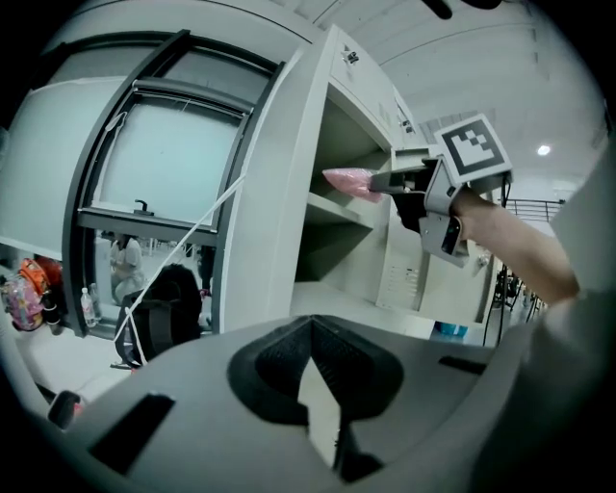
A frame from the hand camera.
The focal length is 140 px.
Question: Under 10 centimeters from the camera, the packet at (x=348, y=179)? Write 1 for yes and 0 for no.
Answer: 0

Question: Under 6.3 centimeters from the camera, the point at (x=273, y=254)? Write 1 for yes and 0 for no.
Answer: 0

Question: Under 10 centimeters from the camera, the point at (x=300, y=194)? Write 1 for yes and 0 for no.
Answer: 0

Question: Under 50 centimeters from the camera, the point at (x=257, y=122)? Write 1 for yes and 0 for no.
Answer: 0

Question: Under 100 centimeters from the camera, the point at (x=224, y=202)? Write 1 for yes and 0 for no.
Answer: 1

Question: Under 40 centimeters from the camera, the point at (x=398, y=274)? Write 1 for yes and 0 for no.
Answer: 1

